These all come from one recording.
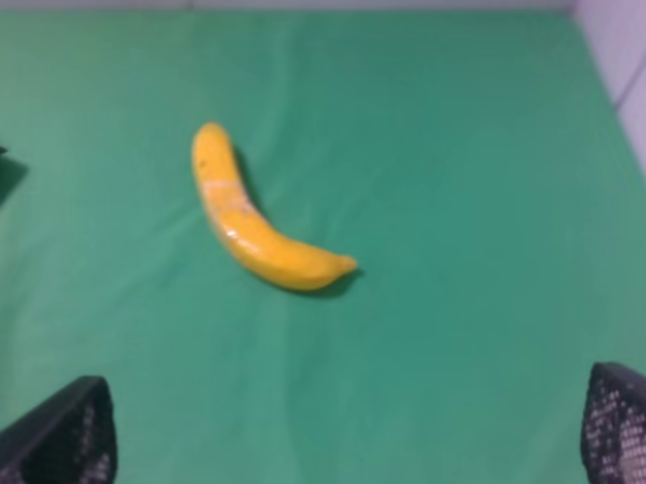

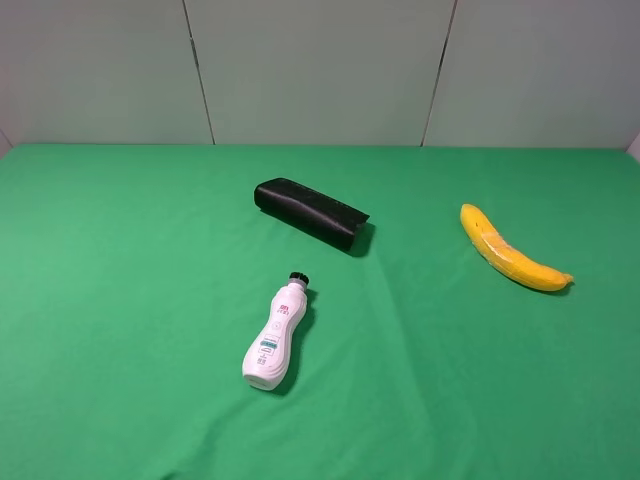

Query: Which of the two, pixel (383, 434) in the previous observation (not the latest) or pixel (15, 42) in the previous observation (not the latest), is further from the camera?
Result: pixel (15, 42) in the previous observation (not the latest)
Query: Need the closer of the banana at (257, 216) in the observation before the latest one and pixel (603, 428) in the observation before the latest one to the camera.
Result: pixel (603, 428) in the observation before the latest one
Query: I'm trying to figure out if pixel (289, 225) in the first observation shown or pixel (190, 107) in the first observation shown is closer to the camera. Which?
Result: pixel (289, 225) in the first observation shown
